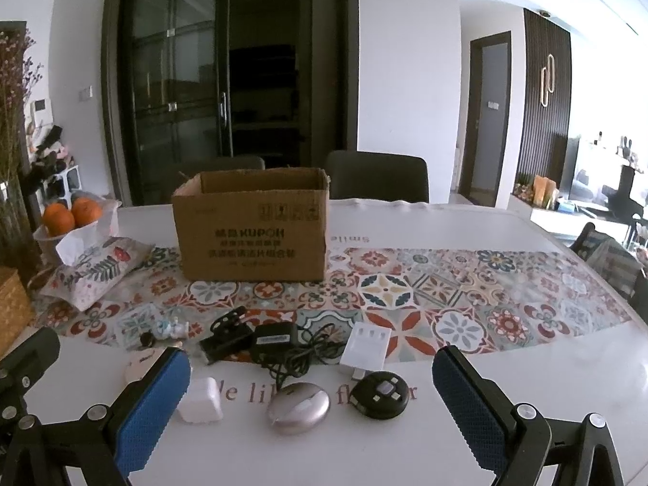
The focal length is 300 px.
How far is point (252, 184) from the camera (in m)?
0.52
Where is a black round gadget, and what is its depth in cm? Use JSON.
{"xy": [378, 396], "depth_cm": 25.9}
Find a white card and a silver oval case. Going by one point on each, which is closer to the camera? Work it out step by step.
White card: at (364, 348), depth: about 32.8 cm
Silver oval case: at (299, 408), depth: about 24.8 cm
Depths: 24.8 < 32.8
Closer: silver oval case
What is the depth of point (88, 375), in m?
0.28
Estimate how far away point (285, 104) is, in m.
1.60
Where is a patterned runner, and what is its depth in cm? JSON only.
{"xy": [450, 299], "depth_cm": 42.8}
